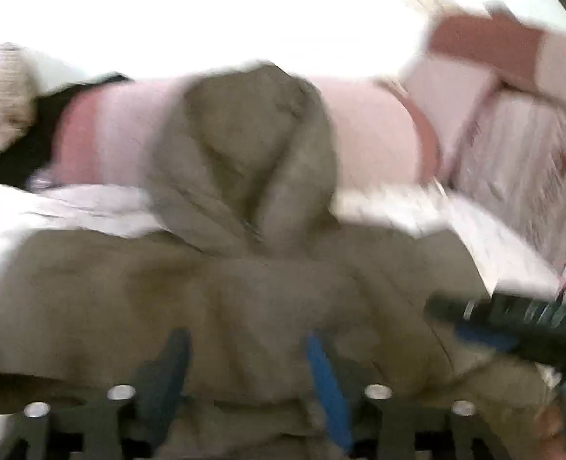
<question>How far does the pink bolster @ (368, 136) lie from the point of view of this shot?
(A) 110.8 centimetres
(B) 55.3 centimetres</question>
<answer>(B) 55.3 centimetres</answer>
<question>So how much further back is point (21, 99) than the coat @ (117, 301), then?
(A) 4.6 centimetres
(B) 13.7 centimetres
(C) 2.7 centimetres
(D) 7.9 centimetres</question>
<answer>(B) 13.7 centimetres</answer>
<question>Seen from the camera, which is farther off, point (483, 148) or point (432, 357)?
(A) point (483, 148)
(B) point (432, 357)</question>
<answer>(A) point (483, 148)</answer>
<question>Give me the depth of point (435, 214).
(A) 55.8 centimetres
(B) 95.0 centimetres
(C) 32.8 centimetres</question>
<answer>(A) 55.8 centimetres</answer>
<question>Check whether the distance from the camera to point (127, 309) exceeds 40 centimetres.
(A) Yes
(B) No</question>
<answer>(B) No</answer>
